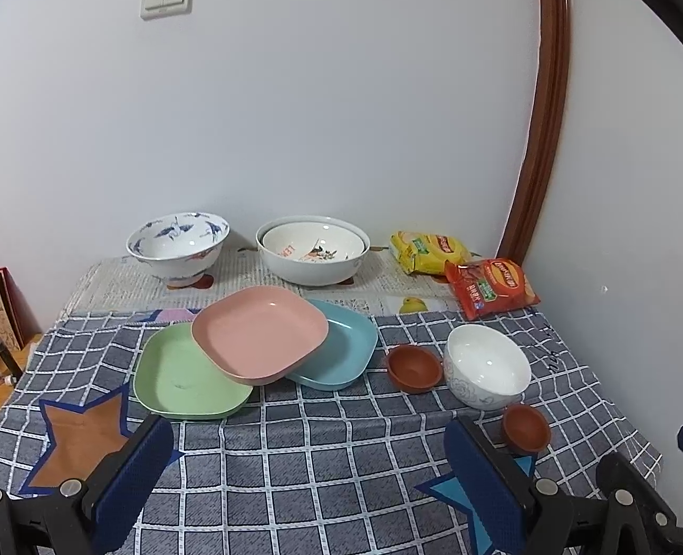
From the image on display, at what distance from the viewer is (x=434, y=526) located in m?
0.229

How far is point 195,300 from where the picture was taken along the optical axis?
471 millimetres

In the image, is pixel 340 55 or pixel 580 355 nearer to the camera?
pixel 340 55

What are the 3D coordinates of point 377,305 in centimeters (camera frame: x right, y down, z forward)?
(5.7, 4.3, 51.0)

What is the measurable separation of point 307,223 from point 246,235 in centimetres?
12.5

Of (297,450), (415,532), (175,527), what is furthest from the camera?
(297,450)

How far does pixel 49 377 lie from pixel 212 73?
548 millimetres

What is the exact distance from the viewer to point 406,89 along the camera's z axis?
0.560 m

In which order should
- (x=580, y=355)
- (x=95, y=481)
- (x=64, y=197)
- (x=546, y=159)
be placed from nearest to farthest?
(x=95, y=481), (x=64, y=197), (x=580, y=355), (x=546, y=159)

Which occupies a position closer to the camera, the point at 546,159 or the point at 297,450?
the point at 297,450

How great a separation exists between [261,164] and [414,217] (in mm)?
344

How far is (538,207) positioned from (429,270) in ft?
1.232

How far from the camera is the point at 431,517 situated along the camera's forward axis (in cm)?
23.6

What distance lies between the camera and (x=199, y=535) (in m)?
0.190

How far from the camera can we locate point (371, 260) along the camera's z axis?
2.130 feet

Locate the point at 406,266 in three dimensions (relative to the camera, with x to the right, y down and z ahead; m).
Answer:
(0.125, -0.022, 0.616)

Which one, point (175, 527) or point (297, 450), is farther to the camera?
point (297, 450)

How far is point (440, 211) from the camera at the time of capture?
0.716 metres

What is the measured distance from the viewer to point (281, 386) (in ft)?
1.168

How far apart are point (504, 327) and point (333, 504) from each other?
426 millimetres

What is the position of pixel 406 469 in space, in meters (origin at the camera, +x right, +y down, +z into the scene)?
(0.071, 0.189, 0.282)

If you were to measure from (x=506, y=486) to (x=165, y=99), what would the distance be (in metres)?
0.653

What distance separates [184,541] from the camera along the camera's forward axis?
181 mm
